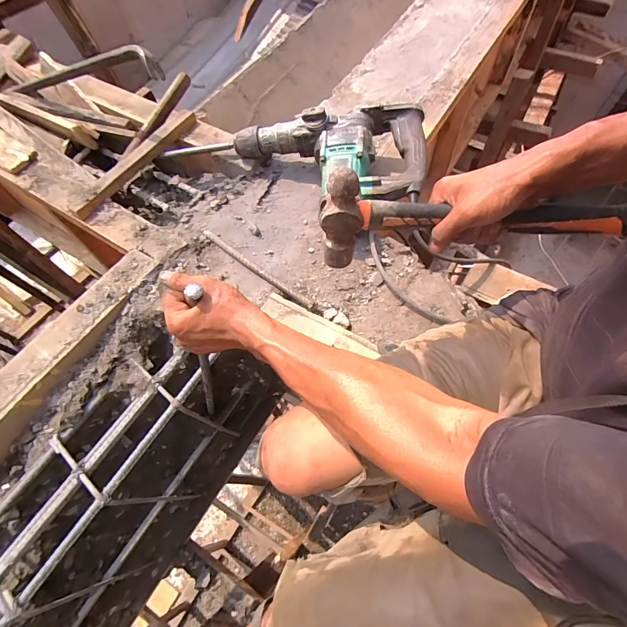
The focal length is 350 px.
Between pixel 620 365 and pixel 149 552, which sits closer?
pixel 620 365

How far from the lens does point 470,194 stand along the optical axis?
35.6 cm

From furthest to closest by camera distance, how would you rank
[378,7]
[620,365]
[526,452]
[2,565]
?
1. [378,7]
2. [2,565]
3. [620,365]
4. [526,452]

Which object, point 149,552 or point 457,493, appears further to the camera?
point 149,552

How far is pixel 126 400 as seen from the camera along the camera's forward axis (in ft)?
2.01

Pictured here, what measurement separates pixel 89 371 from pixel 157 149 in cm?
46.4

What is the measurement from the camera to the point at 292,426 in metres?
0.43

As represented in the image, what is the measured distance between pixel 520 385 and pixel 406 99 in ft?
2.39

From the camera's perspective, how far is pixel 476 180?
0.36m

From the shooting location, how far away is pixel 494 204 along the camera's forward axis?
0.34 metres

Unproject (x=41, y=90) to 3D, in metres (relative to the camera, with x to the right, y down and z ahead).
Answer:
(-0.630, -0.517, 0.868)

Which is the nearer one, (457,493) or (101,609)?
(457,493)

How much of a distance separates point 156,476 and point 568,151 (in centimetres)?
82.2

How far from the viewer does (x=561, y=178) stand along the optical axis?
1.112 feet

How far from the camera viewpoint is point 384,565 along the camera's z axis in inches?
14.31

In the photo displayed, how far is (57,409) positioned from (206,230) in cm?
37.7

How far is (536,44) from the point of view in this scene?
148.4cm

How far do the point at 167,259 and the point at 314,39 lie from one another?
0.90 metres

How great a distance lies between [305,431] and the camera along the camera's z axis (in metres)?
0.42

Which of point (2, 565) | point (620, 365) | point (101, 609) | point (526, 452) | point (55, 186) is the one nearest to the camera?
point (526, 452)

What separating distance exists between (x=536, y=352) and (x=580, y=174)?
0.18 m

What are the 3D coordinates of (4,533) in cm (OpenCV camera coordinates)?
(-44.0, 31.6, 51.9)

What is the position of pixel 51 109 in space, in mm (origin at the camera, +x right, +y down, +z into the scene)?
(-593, -461, 845)
